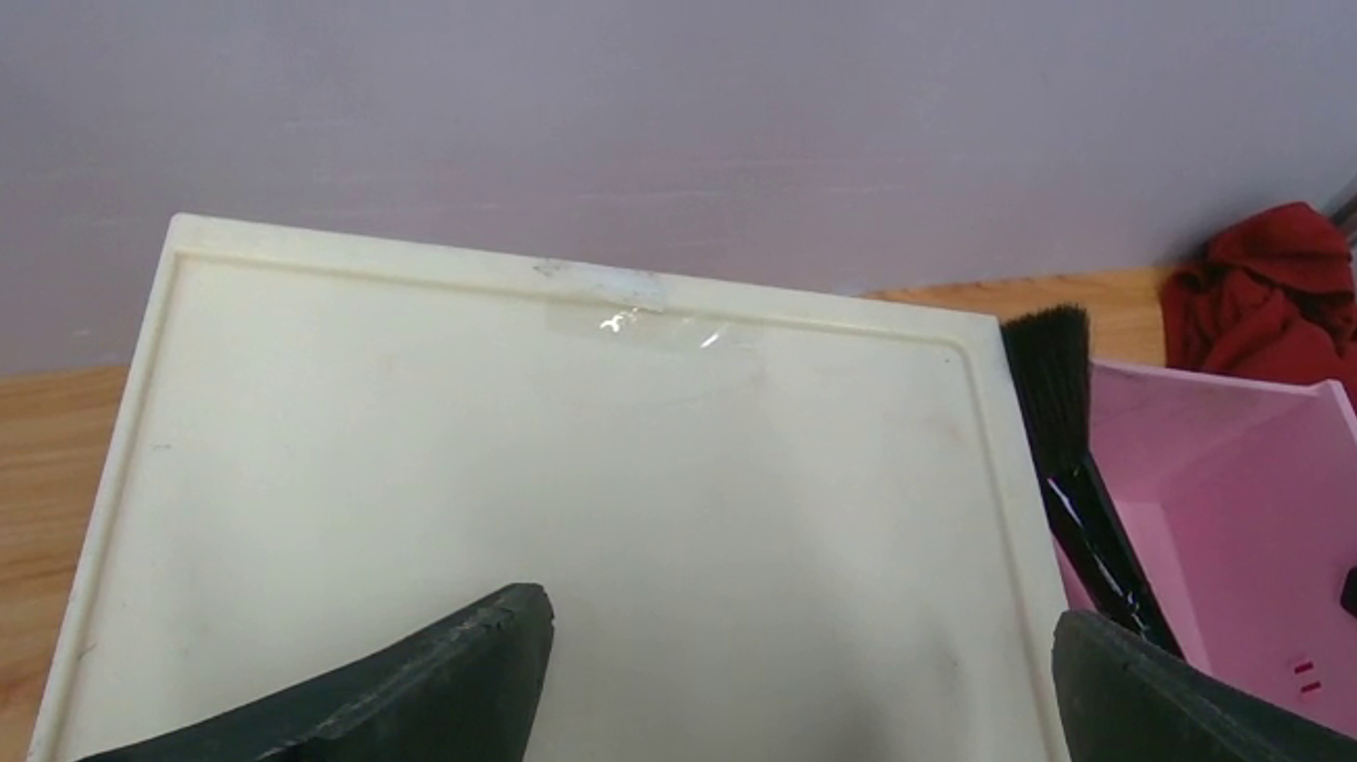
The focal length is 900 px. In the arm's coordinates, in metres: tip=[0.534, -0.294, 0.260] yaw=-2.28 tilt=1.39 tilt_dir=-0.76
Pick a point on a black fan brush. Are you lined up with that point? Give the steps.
Black fan brush: at (1050, 334)
Where the gripper would land, going straight down: (771, 649)
Error right in the picture ≈ 0.063 m
Error up in the picture ≈ 0.086 m
Picture right, in the arm's axes = (cos(yaw), sin(yaw)) = (cos(-2.28), sin(-2.28)) = (-0.651, -0.759)
Picture up, in the arm's axes = (-sin(yaw), cos(yaw)) = (0.759, -0.651)
Move = error right × picture right + error up × picture up = 0.063 × (-0.651, -0.759) + 0.086 × (0.759, -0.651) = (0.024, -0.104) m
Target = tip + move = (0.534, -0.294) + (0.024, -0.104) = (0.558, -0.398) m
Length of the move = √(0.024² + (-0.104)²) = 0.107 m
Lined up (within 0.02 m)? 0.107 ≥ 0.02, so no
